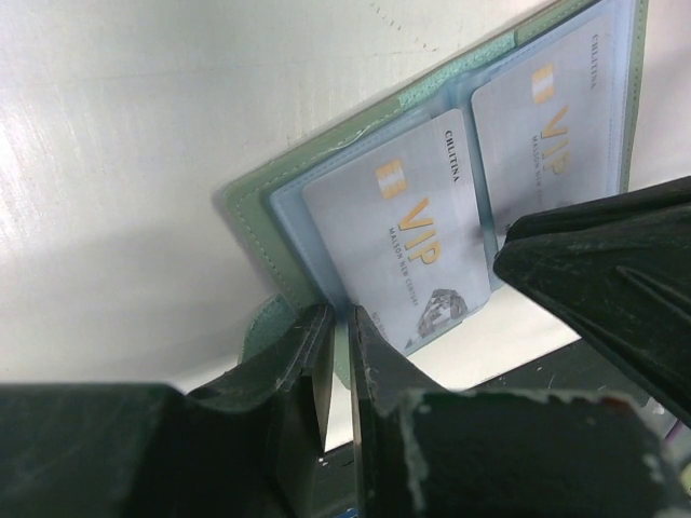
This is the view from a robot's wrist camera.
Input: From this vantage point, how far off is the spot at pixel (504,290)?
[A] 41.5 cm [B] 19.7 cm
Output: [B] 19.7 cm
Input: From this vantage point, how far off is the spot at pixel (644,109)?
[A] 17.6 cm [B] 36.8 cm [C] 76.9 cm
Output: [A] 17.6 cm
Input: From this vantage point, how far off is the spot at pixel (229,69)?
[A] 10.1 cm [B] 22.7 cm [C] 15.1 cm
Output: [A] 10.1 cm
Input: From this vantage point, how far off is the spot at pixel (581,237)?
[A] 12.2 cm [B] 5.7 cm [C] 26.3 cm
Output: [A] 12.2 cm
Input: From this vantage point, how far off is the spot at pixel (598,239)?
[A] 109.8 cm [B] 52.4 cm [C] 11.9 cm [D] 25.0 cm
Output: [C] 11.9 cm
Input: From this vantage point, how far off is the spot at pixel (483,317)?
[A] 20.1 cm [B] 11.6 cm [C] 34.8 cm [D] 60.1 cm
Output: [A] 20.1 cm
